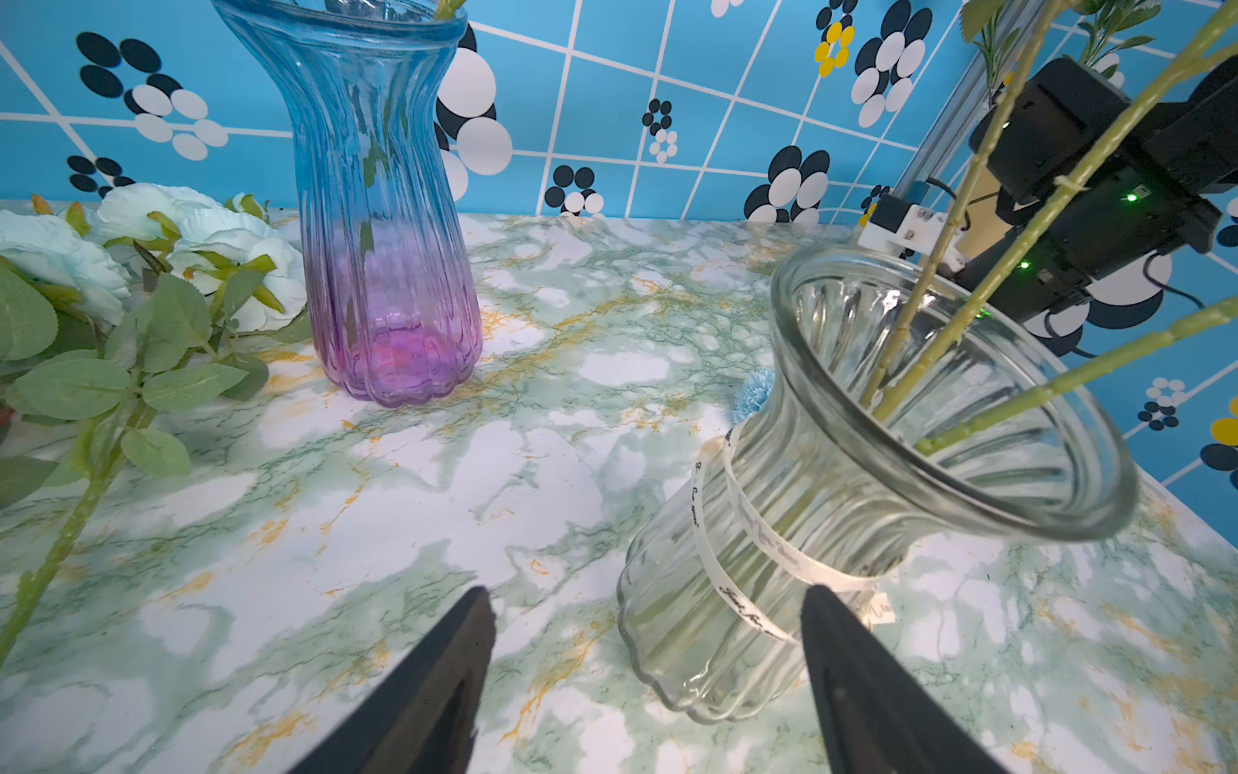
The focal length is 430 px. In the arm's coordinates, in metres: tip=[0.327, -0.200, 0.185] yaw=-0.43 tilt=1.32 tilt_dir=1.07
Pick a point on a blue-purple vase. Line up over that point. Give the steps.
Blue-purple vase: pixel (381, 233)
Going straight down, the gripper lands at: (549, 754)
Error right in the picture ≈ -0.137 m
Error up in the picture ≈ 0.188 m
Picture right, in the arm's axes = (cos(yaw), sin(yaw)) = (cos(-0.43), sin(-0.43)) = (0.909, -0.417)
Picture up, in the arm's axes = (-sin(yaw), cos(yaw)) = (0.417, 0.909)
Move = error right × picture right + error up × picture up = -0.137 × (0.909, -0.417) + 0.188 × (0.417, 0.909) = (-0.046, 0.228) m
New position = tip + move = (0.327, -0.200) + (-0.046, 0.228) = (0.281, 0.028) m
Length of the move = √((-0.046)² + 0.228²) = 0.233 m
Already lined up (within 0.02 m)? 0.233 ≥ 0.02, so no
